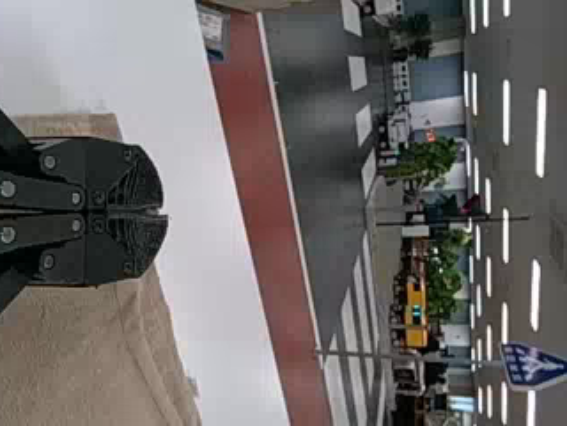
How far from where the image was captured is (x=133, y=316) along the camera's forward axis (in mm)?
316

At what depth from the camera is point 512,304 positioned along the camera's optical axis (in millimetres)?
7781

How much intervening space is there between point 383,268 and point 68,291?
8.576 m

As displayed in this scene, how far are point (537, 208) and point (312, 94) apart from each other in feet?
14.131

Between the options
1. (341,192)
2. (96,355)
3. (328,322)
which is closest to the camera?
(96,355)

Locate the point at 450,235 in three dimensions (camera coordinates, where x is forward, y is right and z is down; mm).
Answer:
(12540, 5557, 734)

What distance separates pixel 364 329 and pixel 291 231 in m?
3.407

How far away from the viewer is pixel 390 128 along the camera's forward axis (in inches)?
365.20

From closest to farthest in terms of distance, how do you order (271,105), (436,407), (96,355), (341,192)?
(96,355) < (271,105) < (341,192) < (436,407)

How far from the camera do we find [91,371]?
28.0 centimetres

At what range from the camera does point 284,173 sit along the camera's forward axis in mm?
3035

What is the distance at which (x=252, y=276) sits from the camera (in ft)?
1.755

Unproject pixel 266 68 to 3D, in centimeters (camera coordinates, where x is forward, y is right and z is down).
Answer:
(282.4, -12.2, -106.5)

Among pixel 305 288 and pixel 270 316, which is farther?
pixel 305 288

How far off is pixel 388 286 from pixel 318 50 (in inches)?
250.03

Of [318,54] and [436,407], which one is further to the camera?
[436,407]

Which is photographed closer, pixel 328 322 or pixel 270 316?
pixel 270 316

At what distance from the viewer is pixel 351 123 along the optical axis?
6.097m

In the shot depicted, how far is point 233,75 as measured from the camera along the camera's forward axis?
230.0 cm

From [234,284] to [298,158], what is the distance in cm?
299.4

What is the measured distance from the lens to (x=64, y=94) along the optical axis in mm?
277

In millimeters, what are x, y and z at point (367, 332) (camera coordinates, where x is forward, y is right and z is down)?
(6154, 1362, 1931)

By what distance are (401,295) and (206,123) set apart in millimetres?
9597
